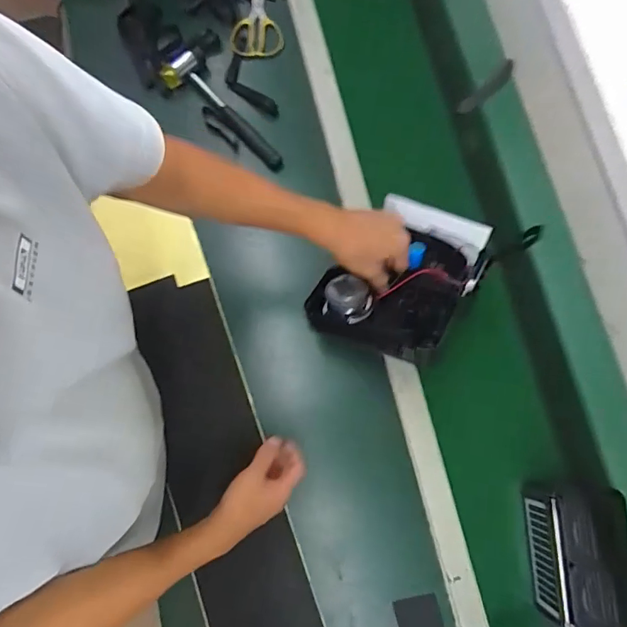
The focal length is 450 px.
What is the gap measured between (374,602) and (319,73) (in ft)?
2.772

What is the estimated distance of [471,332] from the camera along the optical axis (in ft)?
2.217

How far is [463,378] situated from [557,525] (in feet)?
0.737

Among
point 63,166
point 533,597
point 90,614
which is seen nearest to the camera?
point 63,166

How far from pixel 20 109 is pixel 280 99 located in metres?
0.601

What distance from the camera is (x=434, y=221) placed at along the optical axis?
603mm

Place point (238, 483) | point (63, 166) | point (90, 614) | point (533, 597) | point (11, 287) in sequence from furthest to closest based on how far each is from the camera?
point (533, 597), point (238, 483), point (90, 614), point (63, 166), point (11, 287)

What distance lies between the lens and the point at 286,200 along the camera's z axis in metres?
0.485

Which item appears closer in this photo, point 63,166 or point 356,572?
point 63,166

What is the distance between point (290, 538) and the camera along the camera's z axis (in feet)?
2.061

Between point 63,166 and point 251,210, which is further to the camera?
point 251,210

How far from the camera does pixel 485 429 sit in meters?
0.668

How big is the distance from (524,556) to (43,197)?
68.9 cm

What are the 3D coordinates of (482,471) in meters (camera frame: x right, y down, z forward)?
(0.249, 0.234, 0.657)

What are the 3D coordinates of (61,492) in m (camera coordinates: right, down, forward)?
(-0.169, 0.121, 0.296)

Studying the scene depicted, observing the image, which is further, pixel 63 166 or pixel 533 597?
pixel 533 597

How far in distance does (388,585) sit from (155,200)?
0.574m

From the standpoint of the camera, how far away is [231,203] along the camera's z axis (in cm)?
47.9

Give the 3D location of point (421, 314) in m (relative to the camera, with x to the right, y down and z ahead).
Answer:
(0.134, 0.004, 0.567)

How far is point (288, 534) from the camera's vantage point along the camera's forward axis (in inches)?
24.83

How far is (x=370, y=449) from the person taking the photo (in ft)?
2.248

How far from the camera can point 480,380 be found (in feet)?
2.218

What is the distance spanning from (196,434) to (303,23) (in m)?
0.737
